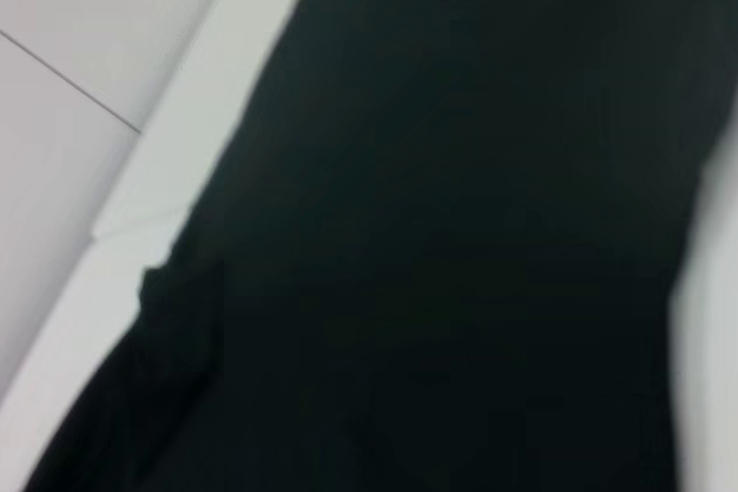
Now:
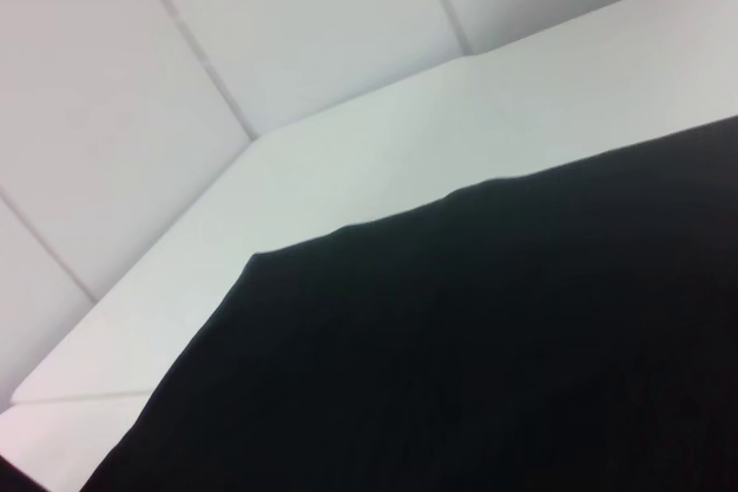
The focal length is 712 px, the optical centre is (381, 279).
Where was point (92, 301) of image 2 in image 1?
[134, 131]
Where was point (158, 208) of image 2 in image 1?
[168, 22]
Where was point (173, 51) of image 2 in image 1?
out of view
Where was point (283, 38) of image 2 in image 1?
out of view
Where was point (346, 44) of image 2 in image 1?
out of view
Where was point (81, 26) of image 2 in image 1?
out of view
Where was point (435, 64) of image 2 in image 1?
out of view
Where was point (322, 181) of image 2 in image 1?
out of view
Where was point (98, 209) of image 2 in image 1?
[110, 36]
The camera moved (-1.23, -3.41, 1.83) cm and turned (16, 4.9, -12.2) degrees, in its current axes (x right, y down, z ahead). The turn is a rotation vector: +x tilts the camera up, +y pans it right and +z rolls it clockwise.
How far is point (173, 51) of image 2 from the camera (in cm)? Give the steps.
Match in image 1: out of view, so can't triangulate
Depth ≈ 107.6 cm
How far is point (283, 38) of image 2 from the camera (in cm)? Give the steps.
Match in image 1: out of view, so can't triangulate
Depth ≈ 104.4 cm
